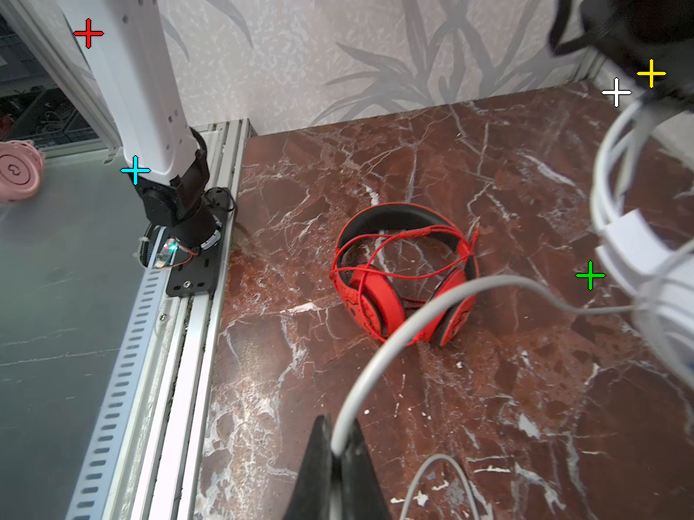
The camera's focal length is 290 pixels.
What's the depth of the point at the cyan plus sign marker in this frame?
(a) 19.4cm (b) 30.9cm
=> b
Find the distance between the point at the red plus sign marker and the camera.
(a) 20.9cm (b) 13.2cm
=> a
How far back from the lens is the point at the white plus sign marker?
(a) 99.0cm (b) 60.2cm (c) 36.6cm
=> b
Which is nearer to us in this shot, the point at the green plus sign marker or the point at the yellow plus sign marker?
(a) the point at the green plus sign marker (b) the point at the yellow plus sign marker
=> b
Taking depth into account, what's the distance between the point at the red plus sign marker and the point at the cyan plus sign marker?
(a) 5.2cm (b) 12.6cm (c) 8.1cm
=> b
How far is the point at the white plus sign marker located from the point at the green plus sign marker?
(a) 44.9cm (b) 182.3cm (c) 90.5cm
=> a
